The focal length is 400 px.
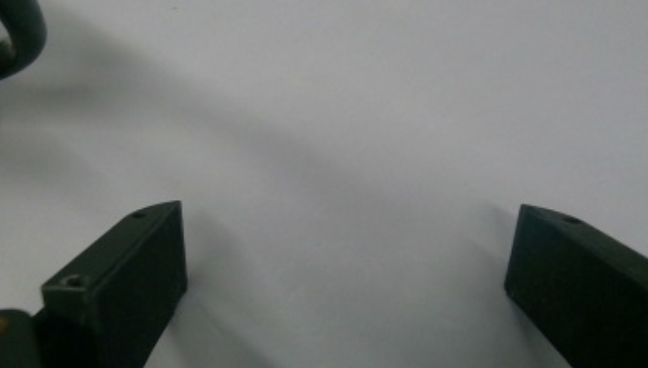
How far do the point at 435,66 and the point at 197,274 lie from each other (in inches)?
4.07

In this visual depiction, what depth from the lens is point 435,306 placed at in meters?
0.098

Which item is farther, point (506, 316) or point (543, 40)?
point (543, 40)

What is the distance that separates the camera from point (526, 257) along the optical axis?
3.26 inches

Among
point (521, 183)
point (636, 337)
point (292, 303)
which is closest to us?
point (636, 337)

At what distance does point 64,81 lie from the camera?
0.428 feet

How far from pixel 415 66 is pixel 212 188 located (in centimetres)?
8.1

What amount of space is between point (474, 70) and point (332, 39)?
0.051 meters

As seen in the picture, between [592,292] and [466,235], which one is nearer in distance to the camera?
[592,292]

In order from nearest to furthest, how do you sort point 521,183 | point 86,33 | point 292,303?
point 292,303, point 521,183, point 86,33

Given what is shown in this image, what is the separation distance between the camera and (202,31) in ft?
0.474

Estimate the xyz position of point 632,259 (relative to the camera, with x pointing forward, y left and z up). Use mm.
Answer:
(66, -50, -12)

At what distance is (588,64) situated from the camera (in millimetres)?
143

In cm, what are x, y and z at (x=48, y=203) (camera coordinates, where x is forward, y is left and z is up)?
(10.8, 7.8, -0.5)

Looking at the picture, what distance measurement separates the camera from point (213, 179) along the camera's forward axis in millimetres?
113

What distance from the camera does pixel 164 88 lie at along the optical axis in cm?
13.0

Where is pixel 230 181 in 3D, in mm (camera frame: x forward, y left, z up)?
(113, 27, 1)

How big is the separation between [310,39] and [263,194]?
65 millimetres

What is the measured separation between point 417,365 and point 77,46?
15.1 centimetres

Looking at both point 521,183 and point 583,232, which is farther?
point 521,183

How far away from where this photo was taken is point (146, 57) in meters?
0.137

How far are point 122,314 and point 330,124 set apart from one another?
0.082 metres

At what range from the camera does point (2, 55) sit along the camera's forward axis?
0.093m
